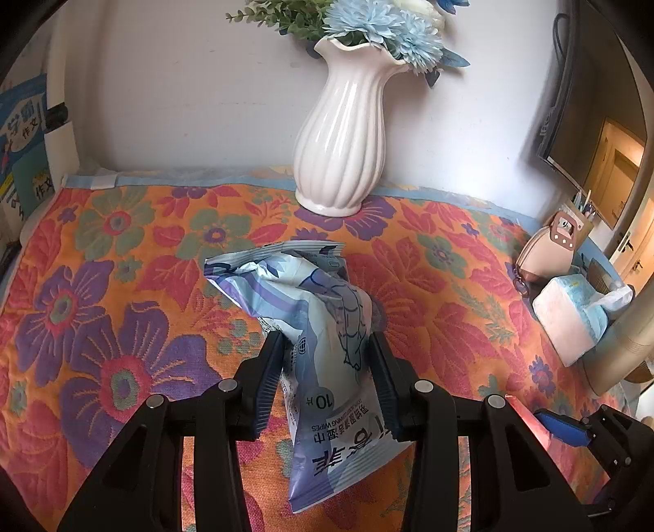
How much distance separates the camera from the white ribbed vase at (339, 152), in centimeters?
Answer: About 19.8 centimeters from the camera.
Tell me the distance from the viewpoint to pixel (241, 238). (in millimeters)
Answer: Roughly 201 millimeters from the viewpoint.
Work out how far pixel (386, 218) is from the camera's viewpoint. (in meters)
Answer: Roughly 0.267 meters.
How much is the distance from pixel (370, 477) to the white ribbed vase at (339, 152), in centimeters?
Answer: 23.2 centimeters
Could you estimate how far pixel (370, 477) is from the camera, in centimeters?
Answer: Roughly 9.6 centimeters from the viewpoint.
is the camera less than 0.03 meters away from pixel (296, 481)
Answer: No.
